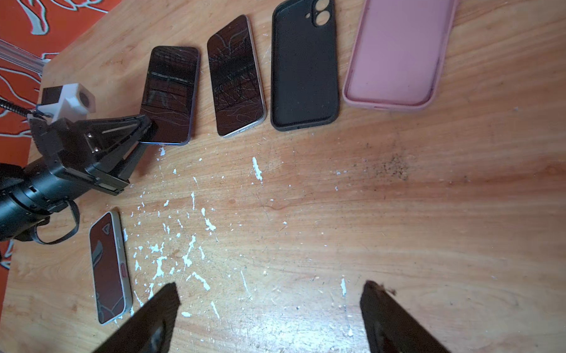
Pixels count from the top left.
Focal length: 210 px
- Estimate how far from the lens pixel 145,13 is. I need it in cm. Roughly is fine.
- 39 cm
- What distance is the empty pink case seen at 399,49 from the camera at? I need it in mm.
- 195 mm
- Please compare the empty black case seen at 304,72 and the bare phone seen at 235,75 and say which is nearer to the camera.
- the empty black case
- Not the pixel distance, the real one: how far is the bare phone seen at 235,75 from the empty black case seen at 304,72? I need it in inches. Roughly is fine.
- 4 in
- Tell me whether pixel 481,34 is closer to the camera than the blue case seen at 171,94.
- yes
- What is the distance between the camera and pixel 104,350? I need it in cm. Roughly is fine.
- 6 cm
